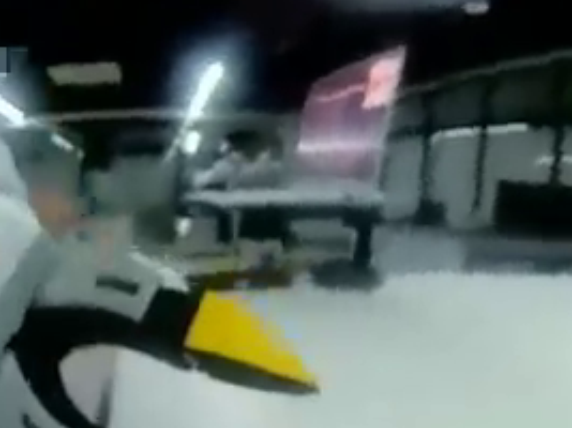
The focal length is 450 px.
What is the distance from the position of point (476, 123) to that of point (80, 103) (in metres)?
3.980

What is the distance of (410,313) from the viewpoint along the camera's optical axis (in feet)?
1.598

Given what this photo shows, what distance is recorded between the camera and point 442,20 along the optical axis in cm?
63.9

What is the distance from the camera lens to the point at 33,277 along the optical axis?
6.68 inches

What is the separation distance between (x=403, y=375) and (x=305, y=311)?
0.191 m

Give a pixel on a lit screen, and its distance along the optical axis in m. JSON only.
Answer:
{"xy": [348, 90], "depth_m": 0.824}

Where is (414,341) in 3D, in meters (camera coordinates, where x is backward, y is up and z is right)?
(-0.388, -0.114, 0.116)

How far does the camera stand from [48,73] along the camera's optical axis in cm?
418.6

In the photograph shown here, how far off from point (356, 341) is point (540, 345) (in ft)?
0.605

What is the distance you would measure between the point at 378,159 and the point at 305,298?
25.8 centimetres

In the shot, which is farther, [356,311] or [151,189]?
[151,189]

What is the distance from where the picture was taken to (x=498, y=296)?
2.023ft

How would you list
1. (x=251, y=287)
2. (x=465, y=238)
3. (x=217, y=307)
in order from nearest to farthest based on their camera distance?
(x=217, y=307) → (x=251, y=287) → (x=465, y=238)

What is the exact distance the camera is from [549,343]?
38.7 cm

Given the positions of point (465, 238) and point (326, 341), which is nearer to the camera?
point (326, 341)

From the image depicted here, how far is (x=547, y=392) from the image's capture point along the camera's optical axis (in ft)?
0.872

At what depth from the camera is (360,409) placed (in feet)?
0.821

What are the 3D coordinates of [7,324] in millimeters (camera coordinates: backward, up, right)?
(-158, -36, -116)
